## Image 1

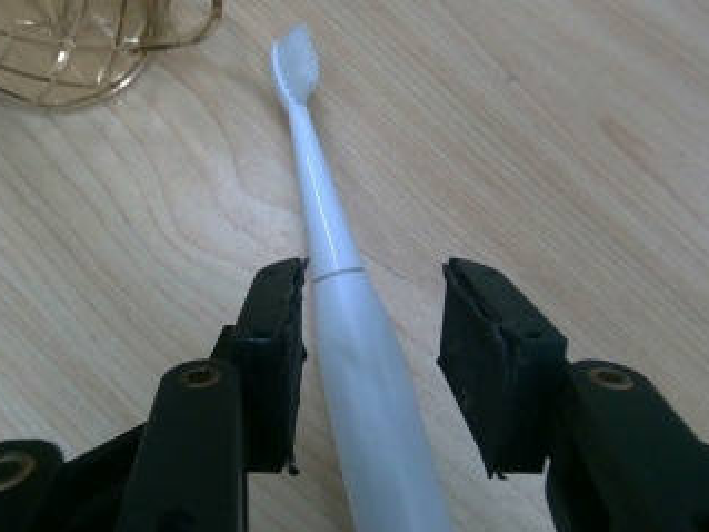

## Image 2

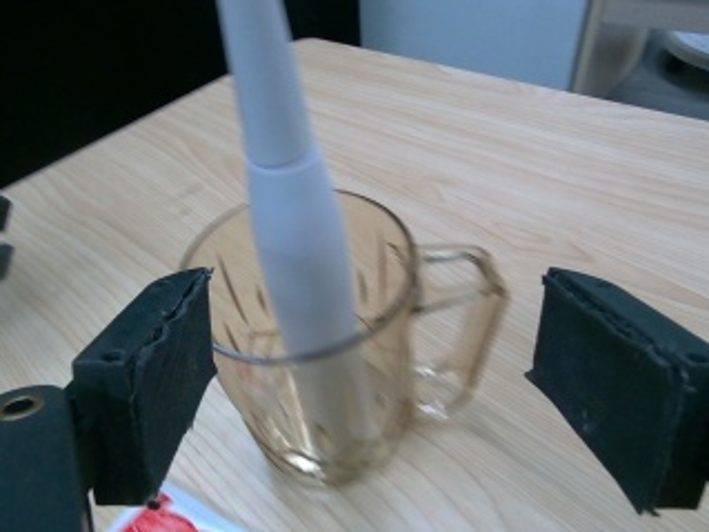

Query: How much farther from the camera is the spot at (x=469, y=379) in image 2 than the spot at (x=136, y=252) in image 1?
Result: 8 cm
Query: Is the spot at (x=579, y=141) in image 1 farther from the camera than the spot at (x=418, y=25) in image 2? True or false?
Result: false
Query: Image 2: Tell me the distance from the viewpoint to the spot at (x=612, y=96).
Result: 149 cm
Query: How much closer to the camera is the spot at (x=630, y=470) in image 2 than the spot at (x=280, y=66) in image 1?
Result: 9 cm
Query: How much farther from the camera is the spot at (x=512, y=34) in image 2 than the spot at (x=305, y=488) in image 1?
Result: 114 cm
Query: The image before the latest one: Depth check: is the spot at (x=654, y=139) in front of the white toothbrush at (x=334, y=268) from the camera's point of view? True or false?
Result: false
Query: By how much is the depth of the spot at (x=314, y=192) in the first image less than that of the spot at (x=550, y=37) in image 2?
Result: 108 cm
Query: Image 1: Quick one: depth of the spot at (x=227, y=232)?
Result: 15 cm
